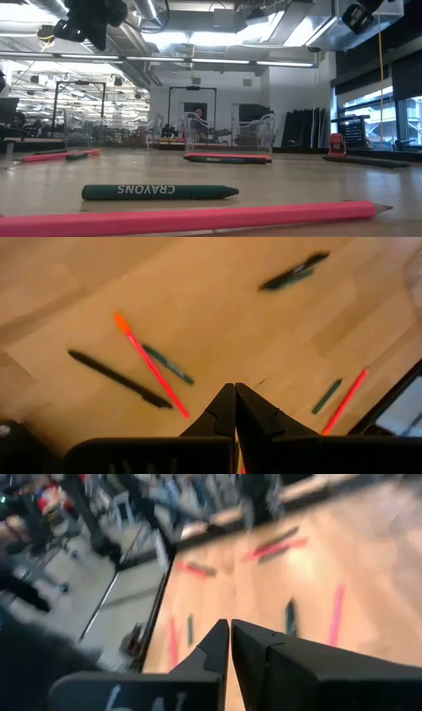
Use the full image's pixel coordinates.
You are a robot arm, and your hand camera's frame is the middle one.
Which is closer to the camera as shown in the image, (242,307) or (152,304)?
(152,304)

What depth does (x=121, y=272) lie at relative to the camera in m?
0.26

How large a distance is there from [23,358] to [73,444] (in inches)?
4.75

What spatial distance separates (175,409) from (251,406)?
0.814 feet

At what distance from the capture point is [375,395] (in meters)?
0.46

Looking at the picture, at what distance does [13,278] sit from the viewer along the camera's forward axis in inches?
8.83

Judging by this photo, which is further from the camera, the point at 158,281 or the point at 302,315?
the point at 302,315

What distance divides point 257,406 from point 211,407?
1.6 cm

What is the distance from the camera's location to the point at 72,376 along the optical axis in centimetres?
25.7

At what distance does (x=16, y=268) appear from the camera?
8.81 inches

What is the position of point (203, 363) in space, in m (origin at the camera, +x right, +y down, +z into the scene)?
(-0.015, 0.008, 0.312)

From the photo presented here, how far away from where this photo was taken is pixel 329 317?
380 mm

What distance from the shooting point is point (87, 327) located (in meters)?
0.26

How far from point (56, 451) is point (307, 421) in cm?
39.8

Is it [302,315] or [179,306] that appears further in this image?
[302,315]

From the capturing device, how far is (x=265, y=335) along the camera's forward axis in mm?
341

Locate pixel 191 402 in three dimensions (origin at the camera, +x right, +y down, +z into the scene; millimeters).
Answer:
(-33, 66, 315)
